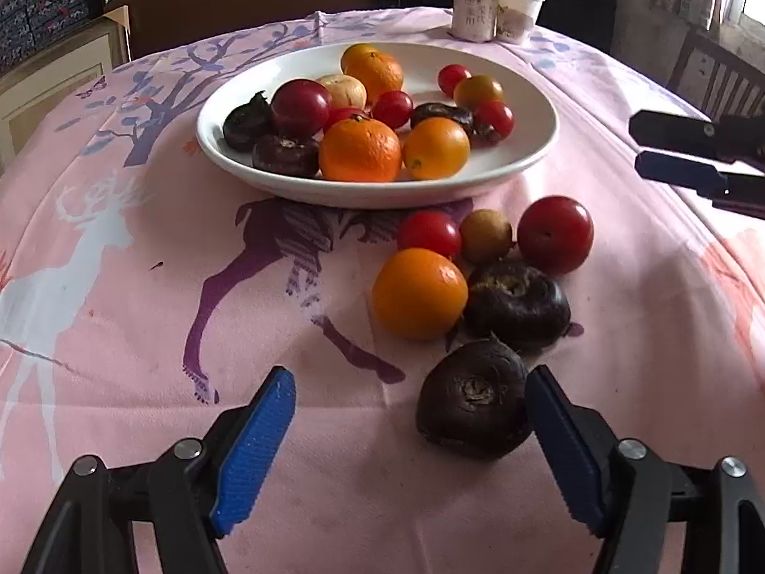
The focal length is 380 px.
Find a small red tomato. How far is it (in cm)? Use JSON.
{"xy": [426, 229], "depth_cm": 17.0}
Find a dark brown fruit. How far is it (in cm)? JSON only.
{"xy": [471, 400], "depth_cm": 11.8}
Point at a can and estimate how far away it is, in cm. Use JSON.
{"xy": [475, 0], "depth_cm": 43.7}
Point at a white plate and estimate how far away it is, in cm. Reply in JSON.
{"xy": [534, 133], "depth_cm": 24.2}
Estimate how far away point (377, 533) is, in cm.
10.6
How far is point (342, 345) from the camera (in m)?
0.155
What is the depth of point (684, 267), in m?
0.191
